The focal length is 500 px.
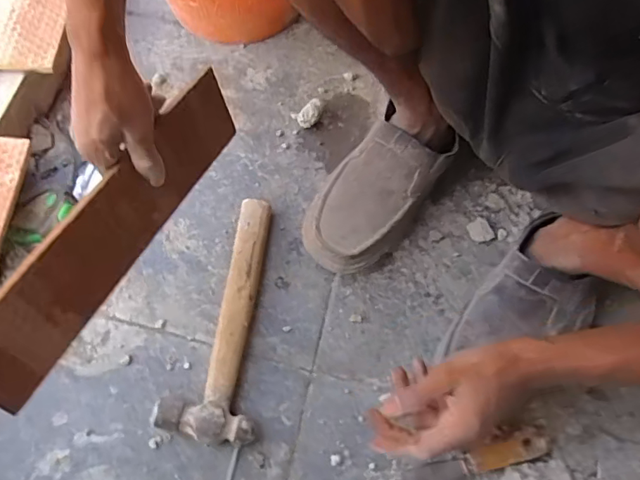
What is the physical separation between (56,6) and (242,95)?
236mm

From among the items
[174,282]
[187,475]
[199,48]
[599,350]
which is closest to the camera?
[599,350]

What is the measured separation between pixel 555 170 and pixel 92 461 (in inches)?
19.25

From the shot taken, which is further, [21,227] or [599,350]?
[21,227]

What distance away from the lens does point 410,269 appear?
21.65 inches

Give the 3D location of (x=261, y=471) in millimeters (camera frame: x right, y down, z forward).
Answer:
(-57, 222, 470)

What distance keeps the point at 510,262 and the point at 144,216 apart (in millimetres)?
333

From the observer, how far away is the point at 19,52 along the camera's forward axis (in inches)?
20.81

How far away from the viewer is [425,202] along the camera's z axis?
0.572 meters

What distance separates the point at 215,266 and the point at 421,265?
0.225m

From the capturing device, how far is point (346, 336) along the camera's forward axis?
1.708 feet

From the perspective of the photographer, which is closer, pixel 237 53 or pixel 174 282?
pixel 174 282

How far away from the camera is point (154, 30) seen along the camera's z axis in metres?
0.639

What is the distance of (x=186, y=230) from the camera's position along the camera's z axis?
0.549m

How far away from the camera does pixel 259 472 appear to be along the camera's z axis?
18.50 inches

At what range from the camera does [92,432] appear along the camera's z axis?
0.469 m

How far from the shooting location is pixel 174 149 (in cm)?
43.2

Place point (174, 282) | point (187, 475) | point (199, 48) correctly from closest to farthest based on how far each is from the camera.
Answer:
point (187, 475) < point (174, 282) < point (199, 48)

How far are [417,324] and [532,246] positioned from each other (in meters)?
0.135

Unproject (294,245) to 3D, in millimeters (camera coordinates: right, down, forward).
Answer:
(-29, 6, 551)

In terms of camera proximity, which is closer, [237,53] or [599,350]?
[599,350]

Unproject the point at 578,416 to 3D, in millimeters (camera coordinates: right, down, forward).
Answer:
(247, 171, 499)

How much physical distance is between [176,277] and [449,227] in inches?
12.12
